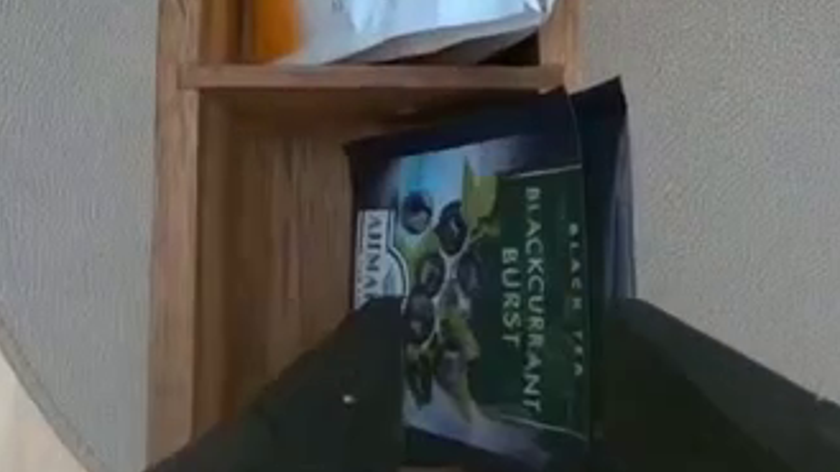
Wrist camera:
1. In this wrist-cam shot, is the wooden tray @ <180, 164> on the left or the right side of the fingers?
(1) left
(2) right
1
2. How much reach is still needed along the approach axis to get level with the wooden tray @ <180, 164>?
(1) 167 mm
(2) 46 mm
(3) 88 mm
2
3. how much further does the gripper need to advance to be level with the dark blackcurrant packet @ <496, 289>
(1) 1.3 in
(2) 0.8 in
1
